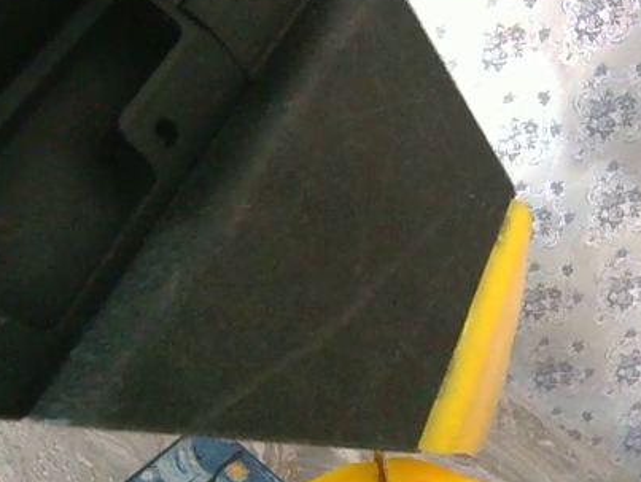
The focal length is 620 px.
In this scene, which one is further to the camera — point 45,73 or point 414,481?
point 414,481

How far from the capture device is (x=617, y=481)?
61.3 cm

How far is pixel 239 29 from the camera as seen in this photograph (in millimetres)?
66

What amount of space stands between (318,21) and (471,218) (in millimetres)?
29

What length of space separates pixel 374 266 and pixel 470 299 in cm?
1.5

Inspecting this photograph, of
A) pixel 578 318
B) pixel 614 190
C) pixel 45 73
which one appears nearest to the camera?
pixel 45 73

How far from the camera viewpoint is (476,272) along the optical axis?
7.3cm

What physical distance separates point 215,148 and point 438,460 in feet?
1.76

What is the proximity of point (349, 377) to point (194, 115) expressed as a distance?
3.0cm

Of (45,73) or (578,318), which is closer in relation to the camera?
(45,73)

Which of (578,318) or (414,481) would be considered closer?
(414,481)

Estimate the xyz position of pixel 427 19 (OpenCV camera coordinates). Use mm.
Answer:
(103, -213, 597)

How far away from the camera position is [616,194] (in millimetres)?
565

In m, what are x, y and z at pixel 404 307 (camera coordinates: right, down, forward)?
(0.009, 0.007, 0.067)

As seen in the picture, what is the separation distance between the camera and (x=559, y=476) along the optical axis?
1.924 ft

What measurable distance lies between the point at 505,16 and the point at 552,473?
1.446 ft

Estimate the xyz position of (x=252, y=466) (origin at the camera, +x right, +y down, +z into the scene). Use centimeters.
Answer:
(-4.2, 14.0, 38.5)

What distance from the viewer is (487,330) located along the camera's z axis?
7.4 centimetres

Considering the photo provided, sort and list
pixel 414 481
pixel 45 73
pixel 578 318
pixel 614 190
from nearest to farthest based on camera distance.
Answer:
pixel 45 73, pixel 414 481, pixel 614 190, pixel 578 318

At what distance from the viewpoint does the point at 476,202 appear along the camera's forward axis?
2.94 inches

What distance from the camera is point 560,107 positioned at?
564 mm

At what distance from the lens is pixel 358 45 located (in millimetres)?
69

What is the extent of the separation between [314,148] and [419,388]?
2.8 cm
